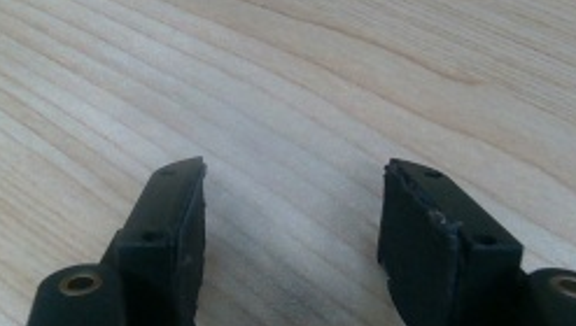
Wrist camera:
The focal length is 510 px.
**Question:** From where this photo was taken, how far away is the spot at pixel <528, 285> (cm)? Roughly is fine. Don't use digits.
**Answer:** seven centimetres

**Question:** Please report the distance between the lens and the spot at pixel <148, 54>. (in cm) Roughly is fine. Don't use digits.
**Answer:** fourteen centimetres

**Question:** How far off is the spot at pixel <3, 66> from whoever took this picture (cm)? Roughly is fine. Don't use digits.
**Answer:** fourteen centimetres

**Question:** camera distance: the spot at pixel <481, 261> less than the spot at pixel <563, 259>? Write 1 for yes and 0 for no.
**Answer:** 1

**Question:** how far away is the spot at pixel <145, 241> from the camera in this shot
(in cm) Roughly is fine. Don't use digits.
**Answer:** seven centimetres

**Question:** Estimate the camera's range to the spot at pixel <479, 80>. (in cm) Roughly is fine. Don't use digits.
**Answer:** fourteen centimetres

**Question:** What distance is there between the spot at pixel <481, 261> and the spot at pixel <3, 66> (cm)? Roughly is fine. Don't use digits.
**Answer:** thirteen centimetres

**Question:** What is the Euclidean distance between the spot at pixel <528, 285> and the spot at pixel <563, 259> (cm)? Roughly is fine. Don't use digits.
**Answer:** five centimetres

